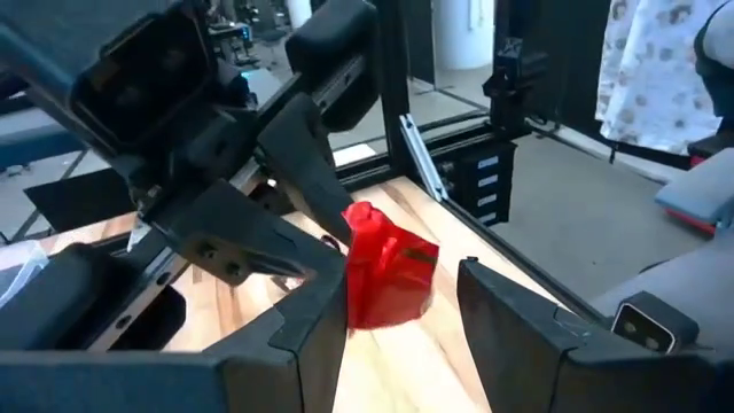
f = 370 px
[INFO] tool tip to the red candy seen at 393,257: 8 millimeters
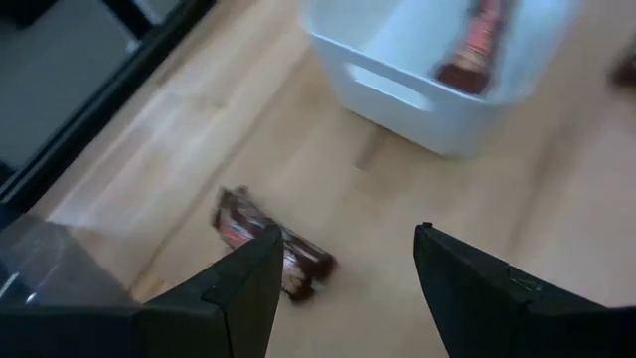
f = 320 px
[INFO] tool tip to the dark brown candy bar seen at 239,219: 132 millimeters
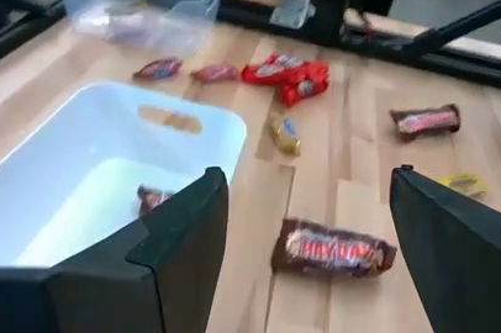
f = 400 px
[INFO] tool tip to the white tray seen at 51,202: 272 millimeters
